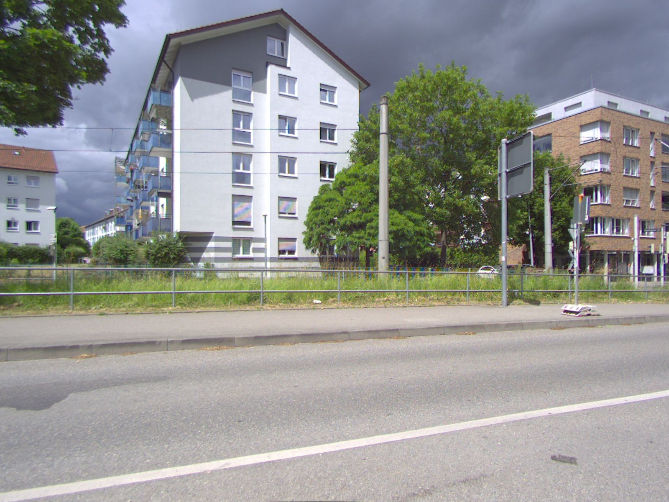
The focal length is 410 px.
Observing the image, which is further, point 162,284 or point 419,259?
point 419,259

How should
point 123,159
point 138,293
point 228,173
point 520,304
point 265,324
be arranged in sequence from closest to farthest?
1. point 265,324
2. point 138,293
3. point 520,304
4. point 228,173
5. point 123,159

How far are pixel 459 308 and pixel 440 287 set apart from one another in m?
1.69

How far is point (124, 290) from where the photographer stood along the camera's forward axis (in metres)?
8.72

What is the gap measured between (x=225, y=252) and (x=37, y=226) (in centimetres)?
3874

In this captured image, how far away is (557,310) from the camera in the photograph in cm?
1038

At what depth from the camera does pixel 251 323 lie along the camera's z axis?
24.3 ft

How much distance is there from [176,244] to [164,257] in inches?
46.9

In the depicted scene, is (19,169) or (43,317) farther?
(19,169)

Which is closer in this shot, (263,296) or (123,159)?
(263,296)

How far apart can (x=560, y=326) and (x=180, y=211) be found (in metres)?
22.1

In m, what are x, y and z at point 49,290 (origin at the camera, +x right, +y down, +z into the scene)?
(-5.85, 0.77, 8.22)

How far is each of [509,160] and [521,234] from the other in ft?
94.6

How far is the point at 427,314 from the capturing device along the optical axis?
8980mm

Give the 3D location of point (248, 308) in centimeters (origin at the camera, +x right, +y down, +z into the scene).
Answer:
(-192, 124, 908)

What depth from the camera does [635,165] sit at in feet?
134

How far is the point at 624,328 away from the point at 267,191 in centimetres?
2230

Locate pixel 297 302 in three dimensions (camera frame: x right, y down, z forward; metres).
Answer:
(-0.94, 1.23, 10.16)

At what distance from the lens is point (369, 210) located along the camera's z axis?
23.6 meters

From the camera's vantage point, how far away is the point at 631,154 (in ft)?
132

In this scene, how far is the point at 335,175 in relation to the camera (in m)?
27.4

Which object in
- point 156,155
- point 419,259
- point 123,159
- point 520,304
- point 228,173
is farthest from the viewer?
point 419,259

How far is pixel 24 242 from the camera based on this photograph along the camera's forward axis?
45711 mm
